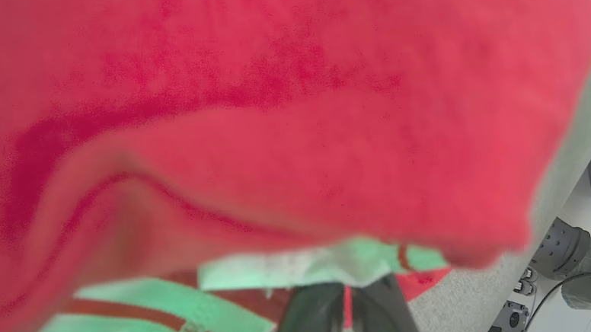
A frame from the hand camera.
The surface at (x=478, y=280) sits 8.0 in from the camera.
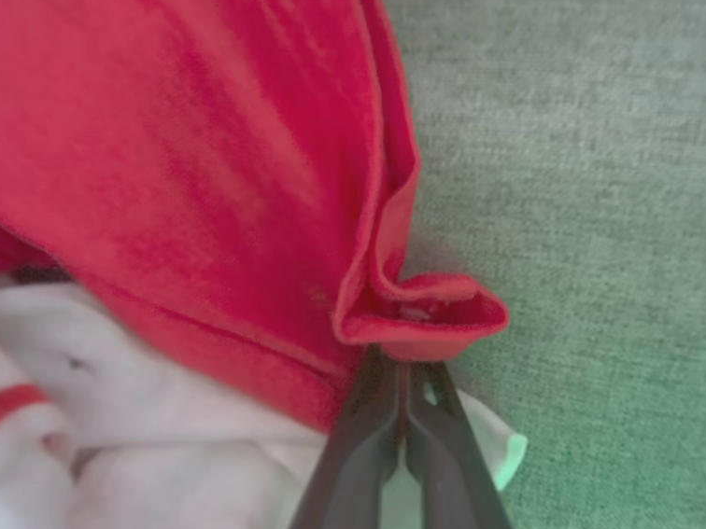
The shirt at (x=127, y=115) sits 3.0 in from the camera.
